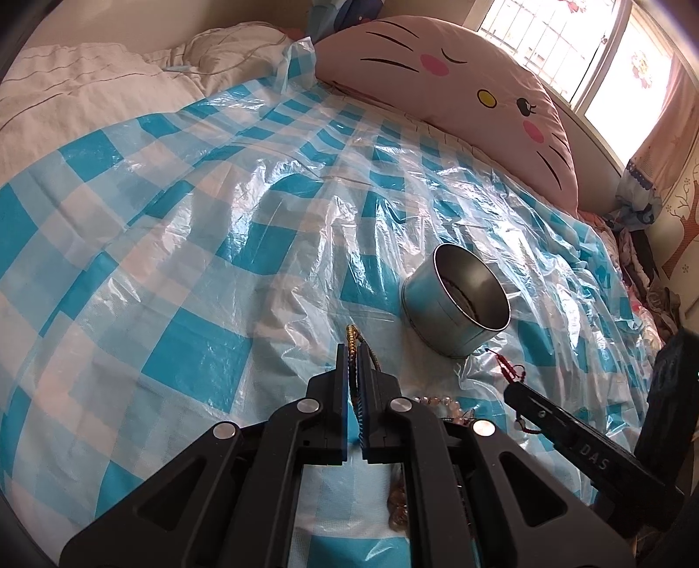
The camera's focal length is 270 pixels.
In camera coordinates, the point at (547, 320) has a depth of 28.5 cm.
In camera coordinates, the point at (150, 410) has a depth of 10.3 cm.
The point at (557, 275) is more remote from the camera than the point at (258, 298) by 22.2 cm.
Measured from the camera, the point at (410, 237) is 29.8 cm away.
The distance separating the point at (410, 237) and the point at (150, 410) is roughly 29.0 cm.
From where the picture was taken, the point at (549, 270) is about 41.8 cm away.
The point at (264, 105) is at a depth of 40.7 cm.
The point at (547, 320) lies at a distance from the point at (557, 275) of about 20.6 cm.
